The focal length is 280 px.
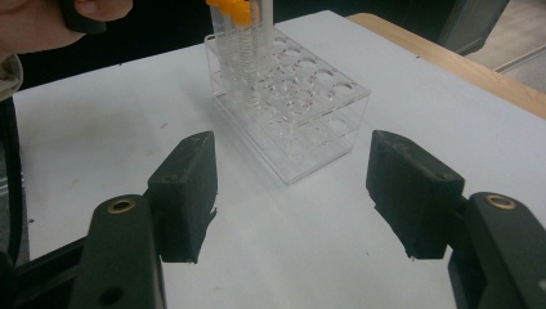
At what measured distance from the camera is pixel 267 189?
0.248m

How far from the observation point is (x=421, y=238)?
0.078 meters

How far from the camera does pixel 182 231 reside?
75 millimetres

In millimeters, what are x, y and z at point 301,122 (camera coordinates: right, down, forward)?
(21, -23, 205)

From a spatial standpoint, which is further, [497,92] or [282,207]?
[497,92]

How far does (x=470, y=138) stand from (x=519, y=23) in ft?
9.020

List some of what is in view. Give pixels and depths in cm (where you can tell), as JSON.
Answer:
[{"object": "tube", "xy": [241, 44], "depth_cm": 23.8}, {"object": "small clear rack", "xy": [290, 110]}]

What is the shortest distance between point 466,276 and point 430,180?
0.94 inches

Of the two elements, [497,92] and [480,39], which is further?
[480,39]

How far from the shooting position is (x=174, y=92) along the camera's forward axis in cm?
34.0

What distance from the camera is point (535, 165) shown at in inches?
10.69

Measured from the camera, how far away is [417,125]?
1.012 ft

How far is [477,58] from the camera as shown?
5.928ft

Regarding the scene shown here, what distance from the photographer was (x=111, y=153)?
27.2 cm

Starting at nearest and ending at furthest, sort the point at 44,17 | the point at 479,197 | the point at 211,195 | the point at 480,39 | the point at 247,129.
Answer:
the point at 479,197 → the point at 211,195 → the point at 44,17 → the point at 247,129 → the point at 480,39

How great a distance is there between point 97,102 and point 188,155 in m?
0.303

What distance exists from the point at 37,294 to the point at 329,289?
0.172m

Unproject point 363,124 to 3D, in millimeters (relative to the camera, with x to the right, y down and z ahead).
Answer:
(100, -33, 308)
